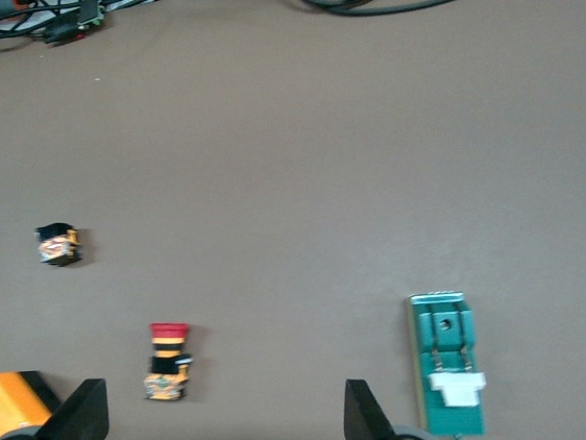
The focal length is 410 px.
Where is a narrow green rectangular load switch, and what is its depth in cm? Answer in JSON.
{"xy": [449, 385], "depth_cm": 31.3}
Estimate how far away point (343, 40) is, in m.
0.46
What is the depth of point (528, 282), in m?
0.37
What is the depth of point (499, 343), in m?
0.36
